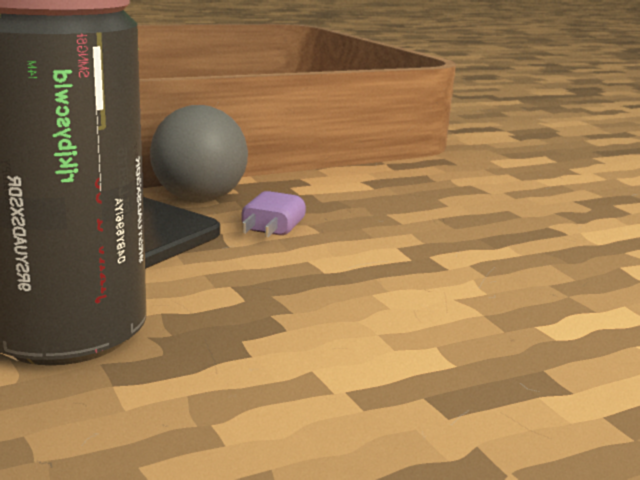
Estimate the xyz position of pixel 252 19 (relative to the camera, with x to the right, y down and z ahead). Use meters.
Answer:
(-0.122, -0.400, 1.396)

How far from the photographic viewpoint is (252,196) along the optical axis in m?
0.474

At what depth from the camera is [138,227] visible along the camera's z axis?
286mm

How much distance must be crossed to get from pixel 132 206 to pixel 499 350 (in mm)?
155

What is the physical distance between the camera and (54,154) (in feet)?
0.816

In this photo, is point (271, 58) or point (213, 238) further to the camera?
point (271, 58)

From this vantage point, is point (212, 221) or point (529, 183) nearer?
point (212, 221)

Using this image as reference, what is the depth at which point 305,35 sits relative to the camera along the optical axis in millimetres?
767

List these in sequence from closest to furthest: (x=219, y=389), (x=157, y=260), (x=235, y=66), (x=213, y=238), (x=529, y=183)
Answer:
1. (x=219, y=389)
2. (x=157, y=260)
3. (x=213, y=238)
4. (x=529, y=183)
5. (x=235, y=66)

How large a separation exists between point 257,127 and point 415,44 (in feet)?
2.478

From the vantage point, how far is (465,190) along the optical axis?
0.509 m

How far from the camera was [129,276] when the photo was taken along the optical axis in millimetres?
284

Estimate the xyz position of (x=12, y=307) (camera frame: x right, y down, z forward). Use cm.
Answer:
(-10.7, 2.3, 26.8)

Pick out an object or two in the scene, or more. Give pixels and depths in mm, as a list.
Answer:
- plug (273, 213): 410 mm

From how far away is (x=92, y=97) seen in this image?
249mm

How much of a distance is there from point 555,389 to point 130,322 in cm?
16.1

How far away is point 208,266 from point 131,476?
15.5cm

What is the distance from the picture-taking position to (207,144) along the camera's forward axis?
425 mm
